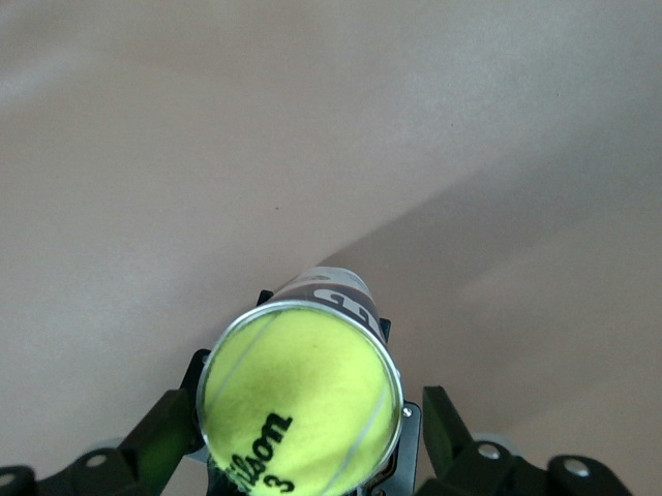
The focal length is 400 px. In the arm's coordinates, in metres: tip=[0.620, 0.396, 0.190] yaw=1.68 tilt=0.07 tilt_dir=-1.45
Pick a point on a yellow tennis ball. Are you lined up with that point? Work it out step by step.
Yellow tennis ball: at (300, 407)
Spot straight below the gripper: (307, 395)
Error right in the image ≈ 0.002 m
Error up in the image ≈ 0.008 m (measured parallel to the ground, though from here the point appears below the landing spot)
Image right, in the arm's axes = (cos(yaw), sin(yaw)) = (cos(1.68), sin(1.68)) = (-0.109, 0.994)
Image up, in the arm's axes = (-sin(yaw), cos(yaw)) = (-0.994, -0.109)
Move = error right × image right + error up × image up = 0.002 × (-0.109, 0.994) + 0.008 × (-0.994, -0.109) = (-0.008, 0.001) m
Goal = tip + move = (0.620, 0.396) + (-0.008, 0.001) = (0.612, 0.397) m
Length of the move = √((-0.008)² + 0.001²) = 0.008 m
Lined up (within 0.02 m)? 0.008 < 0.02, so yes
